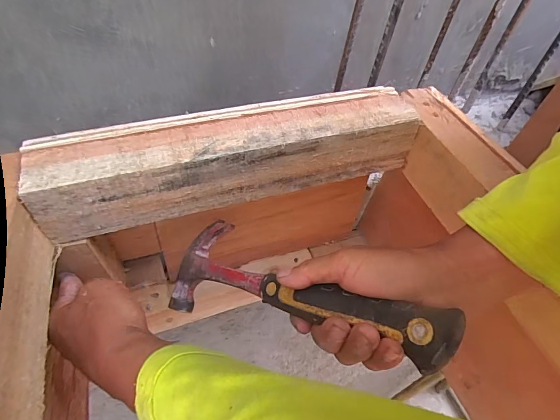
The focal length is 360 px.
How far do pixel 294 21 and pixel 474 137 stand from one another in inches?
10.42

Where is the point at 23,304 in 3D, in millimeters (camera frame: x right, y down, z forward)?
(-171, 63, 242)

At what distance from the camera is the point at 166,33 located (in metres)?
0.412

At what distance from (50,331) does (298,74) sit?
0.430 m

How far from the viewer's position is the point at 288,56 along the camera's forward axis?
49.9cm

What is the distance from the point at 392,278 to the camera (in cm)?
24.2

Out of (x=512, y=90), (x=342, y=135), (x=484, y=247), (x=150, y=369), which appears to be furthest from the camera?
(x=512, y=90)

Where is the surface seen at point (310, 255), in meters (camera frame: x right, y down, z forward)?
(0.047, 0.071, 0.570)

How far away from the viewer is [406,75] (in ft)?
1.995

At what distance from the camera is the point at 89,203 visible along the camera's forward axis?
0.974 feet

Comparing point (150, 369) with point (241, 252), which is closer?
point (150, 369)

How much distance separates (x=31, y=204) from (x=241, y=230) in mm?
248

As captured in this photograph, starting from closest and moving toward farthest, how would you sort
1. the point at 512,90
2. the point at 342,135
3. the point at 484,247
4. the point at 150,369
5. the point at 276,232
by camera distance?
the point at 150,369, the point at 484,247, the point at 342,135, the point at 276,232, the point at 512,90

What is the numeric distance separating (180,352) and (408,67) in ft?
1.854

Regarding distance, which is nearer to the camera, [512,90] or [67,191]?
[67,191]

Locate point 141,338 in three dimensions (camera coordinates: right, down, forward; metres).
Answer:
(-0.090, 0.083, 0.235)

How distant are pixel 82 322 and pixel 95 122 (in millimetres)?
288

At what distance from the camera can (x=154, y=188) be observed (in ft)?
1.018

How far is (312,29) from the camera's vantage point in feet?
1.586

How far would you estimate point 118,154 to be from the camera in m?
0.300

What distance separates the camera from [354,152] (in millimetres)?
370

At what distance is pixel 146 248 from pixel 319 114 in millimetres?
260

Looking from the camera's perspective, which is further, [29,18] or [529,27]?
[529,27]
